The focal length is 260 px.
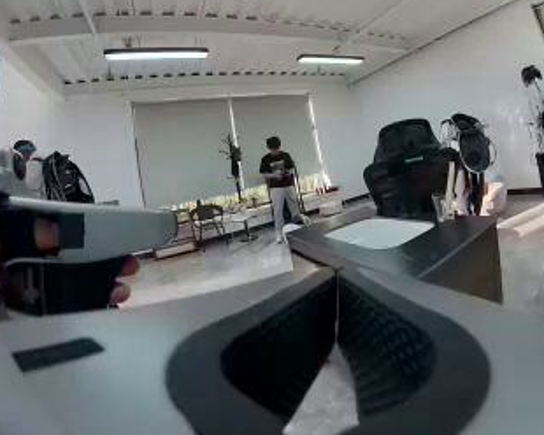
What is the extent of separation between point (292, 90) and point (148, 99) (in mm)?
2636

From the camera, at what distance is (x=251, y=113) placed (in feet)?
15.73

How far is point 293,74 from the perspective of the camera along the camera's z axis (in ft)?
15.40

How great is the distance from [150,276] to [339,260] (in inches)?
132.28

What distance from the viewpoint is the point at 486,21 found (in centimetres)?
216.8

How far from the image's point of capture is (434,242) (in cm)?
72.0

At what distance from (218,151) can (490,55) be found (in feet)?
15.56

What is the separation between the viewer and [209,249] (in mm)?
4384

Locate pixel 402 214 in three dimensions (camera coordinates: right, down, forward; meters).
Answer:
(0.555, 0.009, 1.065)

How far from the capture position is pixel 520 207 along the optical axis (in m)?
2.32

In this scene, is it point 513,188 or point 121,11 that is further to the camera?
point 513,188

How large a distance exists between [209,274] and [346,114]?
399.3 cm

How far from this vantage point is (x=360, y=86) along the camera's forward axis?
16.130ft

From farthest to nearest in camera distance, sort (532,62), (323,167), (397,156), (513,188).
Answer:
(323,167) > (513,188) > (532,62) > (397,156)

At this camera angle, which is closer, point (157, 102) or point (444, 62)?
point (444, 62)

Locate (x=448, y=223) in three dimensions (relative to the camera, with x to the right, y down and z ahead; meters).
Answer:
(0.611, 0.052, 0.818)

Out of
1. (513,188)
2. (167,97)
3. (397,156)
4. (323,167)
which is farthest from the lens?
(323,167)

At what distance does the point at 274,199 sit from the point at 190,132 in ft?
7.03

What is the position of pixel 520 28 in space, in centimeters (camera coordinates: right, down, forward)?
(311.7, -227.2, 182.0)

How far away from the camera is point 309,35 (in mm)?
2867

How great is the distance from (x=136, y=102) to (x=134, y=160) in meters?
0.98

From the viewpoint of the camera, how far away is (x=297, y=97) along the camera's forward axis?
493.0 cm

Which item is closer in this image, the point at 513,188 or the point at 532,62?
the point at 532,62
